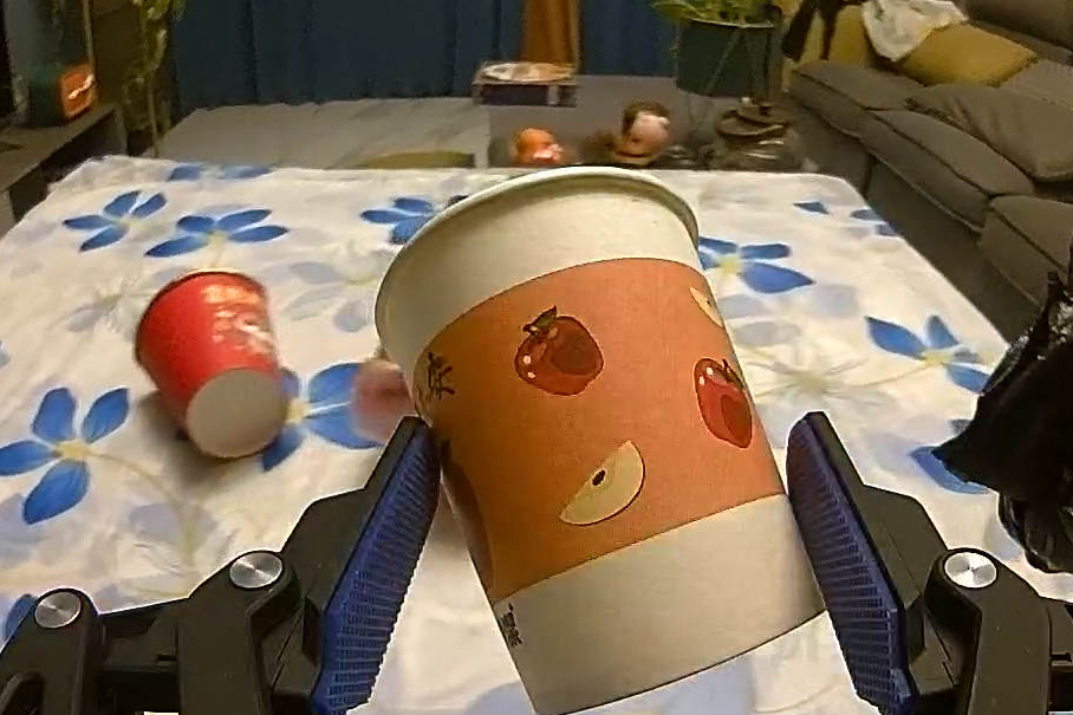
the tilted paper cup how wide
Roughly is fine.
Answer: 2 in
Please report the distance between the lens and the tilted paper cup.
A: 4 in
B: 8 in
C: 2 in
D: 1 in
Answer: A
